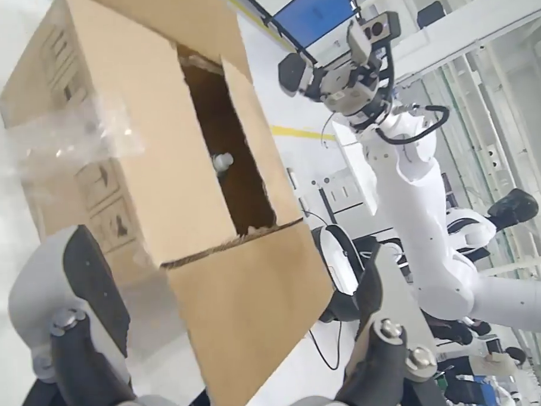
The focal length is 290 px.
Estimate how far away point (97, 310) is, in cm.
9.0
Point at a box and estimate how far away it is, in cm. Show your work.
Position in the image: (230, 243)
Endpoints: (30, 41), (311, 324)
Size in the image = √((311 − 30)² + (324 − 41)²) = 399 px
True size ≈ 39.5 cm
Depth = focal length × true size / size in the image = 290 × 39.5 / 399 = 28.7 cm
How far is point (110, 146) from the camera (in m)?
0.203
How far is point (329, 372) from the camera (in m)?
1.986
